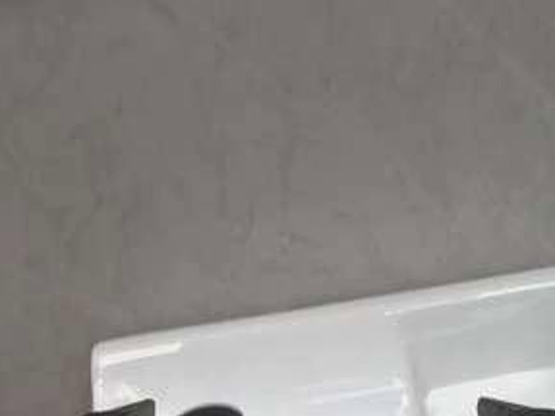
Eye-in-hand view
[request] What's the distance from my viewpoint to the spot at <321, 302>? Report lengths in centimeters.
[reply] 53.7 centimeters.
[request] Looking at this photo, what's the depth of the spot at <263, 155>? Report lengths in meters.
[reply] Roughly 0.501 meters from the viewpoint.
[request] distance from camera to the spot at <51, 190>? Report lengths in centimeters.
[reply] 49.4 centimeters from the camera.
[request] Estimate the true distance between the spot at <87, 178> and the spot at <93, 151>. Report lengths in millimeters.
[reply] 19 millimeters
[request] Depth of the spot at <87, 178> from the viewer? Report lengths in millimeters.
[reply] Roughly 494 millimeters.
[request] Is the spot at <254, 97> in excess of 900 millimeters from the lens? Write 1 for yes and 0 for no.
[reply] 0
